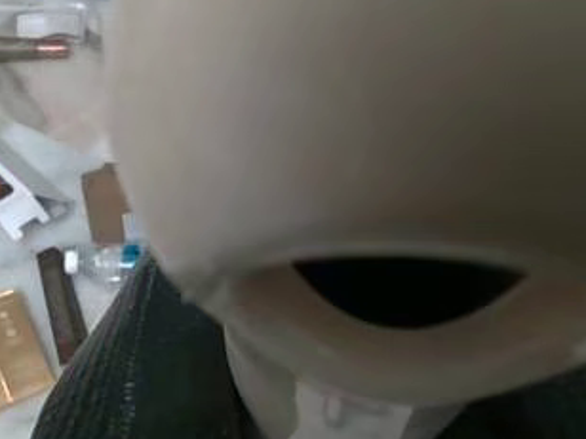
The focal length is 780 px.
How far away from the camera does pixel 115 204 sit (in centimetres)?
88.6

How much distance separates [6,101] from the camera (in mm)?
1071

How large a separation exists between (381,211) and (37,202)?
0.930m

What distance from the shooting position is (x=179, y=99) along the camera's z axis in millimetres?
54

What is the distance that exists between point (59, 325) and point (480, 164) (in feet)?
2.784

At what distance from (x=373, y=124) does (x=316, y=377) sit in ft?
0.070

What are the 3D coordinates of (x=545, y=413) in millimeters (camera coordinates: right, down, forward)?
(20, 16, 64)

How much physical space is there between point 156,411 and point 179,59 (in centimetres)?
2.7

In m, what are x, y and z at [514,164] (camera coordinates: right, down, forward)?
(0.014, -0.004, 0.049)

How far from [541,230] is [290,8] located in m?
0.022

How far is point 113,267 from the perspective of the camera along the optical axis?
891mm

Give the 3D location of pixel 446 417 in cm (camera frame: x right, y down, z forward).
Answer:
(1.3, 1.7, 6.9)

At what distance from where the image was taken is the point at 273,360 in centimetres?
6.1

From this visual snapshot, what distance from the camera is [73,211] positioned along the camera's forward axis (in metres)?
0.951

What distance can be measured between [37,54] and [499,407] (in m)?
1.171

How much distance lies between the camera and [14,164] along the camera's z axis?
99.9cm

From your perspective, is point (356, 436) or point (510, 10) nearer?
point (510, 10)

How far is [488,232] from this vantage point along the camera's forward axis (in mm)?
52

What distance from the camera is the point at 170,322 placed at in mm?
67

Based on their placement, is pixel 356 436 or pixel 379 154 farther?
pixel 356 436

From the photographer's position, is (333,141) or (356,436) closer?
(333,141)
